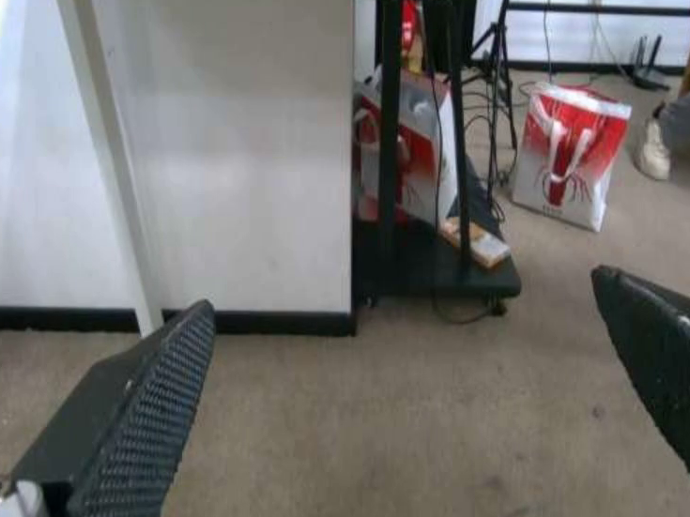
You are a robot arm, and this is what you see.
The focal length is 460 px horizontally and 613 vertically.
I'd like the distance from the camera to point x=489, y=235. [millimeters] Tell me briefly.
Looking through the camera, point x=489, y=235 is about 1219 millimeters away.
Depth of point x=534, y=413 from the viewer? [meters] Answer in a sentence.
The estimated depth of point x=534, y=413 from the camera is 0.924 meters.
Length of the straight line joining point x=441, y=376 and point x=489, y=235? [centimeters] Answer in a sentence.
The actual distance between point x=441, y=376 and point x=489, y=235 is close to 37.8 centimeters.
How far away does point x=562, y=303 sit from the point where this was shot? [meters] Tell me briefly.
The camera sees point x=562, y=303 at a depth of 1.177 meters.
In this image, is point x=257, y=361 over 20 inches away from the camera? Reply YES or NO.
YES
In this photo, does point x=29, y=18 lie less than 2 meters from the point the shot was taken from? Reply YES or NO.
YES
